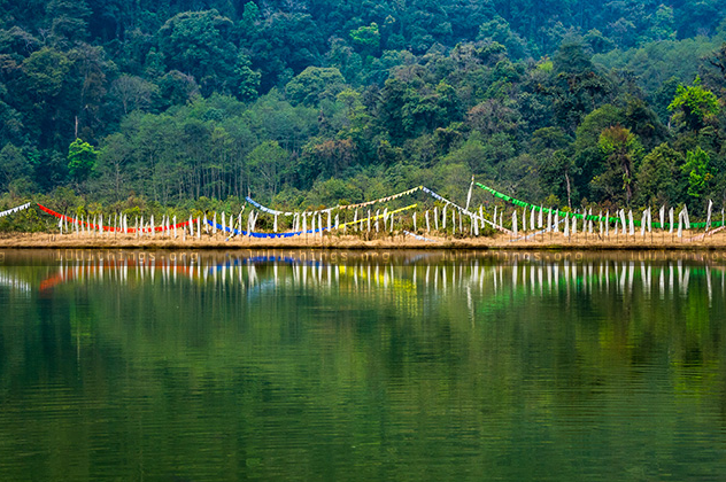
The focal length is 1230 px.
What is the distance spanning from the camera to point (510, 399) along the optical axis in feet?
45.9

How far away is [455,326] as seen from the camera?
71.0ft

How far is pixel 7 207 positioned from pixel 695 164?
34.5 m

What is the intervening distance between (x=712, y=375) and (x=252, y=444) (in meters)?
6.72

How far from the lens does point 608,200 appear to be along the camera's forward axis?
5905 cm

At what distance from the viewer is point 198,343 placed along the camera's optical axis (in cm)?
1950

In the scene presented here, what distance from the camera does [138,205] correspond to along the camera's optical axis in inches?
2685

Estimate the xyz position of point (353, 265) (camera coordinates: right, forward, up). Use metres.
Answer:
(-0.34, 42.93, -0.86)

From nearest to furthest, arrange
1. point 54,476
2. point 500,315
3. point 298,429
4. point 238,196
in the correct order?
point 54,476 < point 298,429 < point 500,315 < point 238,196

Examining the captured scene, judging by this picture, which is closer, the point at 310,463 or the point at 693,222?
the point at 310,463

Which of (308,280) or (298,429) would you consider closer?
(298,429)

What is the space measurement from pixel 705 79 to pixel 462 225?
31.2m

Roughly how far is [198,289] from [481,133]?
45952 mm

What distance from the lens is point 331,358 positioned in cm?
1757

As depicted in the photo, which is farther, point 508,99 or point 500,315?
point 508,99

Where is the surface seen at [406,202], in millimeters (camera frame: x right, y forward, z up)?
(2207, 63090, 1967)

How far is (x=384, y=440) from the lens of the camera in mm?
11878

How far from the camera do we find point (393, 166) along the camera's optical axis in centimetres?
7436

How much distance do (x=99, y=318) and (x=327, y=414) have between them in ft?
36.3

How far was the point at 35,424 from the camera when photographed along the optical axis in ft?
42.0

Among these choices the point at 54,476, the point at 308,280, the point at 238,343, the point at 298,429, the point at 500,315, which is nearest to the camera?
the point at 54,476

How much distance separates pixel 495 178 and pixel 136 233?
69.9 feet

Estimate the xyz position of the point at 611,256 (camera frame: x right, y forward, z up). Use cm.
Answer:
(952, 4689, -59)
